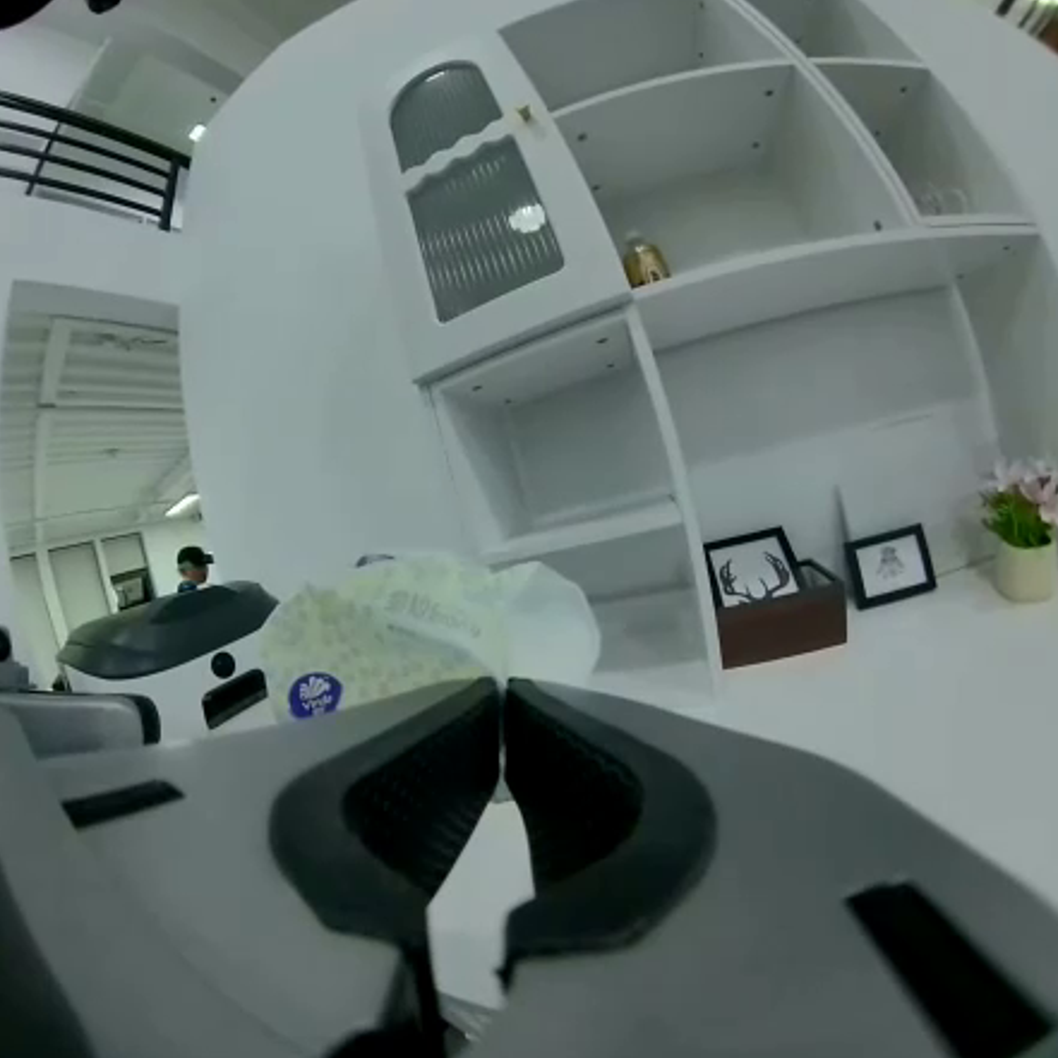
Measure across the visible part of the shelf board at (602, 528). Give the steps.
Actual span ≈ 24.7 cm
Edges: (486, 556), (677, 510)
Span in the image = √((677 - 486)² + (556 - 510)²) = 196 px
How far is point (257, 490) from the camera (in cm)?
106.1
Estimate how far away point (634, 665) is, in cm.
53.4
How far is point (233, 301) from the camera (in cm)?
103.1
